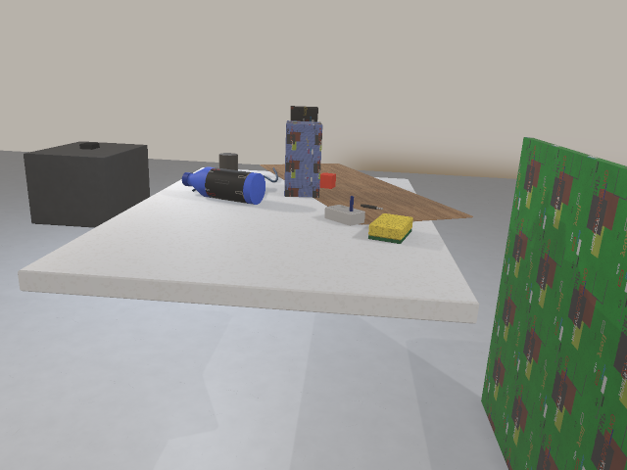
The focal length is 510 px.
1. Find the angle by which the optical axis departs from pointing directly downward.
73°.
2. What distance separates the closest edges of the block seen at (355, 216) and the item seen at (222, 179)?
16.0 centimeters.
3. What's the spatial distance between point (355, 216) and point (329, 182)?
31.8 centimeters.
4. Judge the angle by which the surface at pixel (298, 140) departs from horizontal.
90°.
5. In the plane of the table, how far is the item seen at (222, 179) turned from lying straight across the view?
24°.
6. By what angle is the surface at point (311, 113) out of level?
59°.
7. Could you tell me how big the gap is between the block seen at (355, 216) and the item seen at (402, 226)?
3.6 centimeters.
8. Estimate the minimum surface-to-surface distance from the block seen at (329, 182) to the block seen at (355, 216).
24.8 centimeters.
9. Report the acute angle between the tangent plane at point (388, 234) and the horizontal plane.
89°.
